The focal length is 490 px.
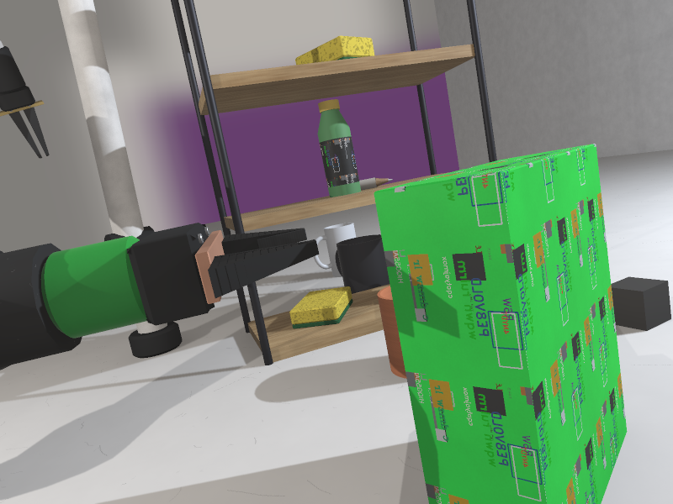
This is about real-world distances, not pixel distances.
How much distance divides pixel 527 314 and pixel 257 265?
0.386 feet

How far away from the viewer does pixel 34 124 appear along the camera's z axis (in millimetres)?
998

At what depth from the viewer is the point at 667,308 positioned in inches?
20.40

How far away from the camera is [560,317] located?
0.800 feet

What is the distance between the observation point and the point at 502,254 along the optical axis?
0.202 m

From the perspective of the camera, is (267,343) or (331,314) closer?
(267,343)

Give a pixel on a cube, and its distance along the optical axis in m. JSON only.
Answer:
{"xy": [641, 302], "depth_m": 0.503}

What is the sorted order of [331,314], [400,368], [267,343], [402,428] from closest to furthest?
[402,428], [400,368], [267,343], [331,314]

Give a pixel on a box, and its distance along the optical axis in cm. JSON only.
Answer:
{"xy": [508, 328], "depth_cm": 20.8}

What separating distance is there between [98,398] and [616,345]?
57.4 cm

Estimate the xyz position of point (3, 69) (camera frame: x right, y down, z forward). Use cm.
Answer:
(-62.3, -34.3, 91.9)

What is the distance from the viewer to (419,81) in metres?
0.797

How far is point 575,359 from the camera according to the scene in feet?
0.853

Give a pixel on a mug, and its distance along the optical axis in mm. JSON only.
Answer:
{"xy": [362, 263], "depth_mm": 844}

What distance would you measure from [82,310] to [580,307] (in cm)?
25.8

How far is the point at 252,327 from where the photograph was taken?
74.5 cm

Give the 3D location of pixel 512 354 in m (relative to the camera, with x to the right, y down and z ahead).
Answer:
(0.075, 0.044, 0.210)

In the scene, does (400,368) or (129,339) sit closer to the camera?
(400,368)

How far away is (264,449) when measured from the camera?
41.7 centimetres

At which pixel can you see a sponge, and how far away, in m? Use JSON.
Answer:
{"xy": [321, 307], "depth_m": 0.679}

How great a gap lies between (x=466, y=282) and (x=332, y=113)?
1.739ft
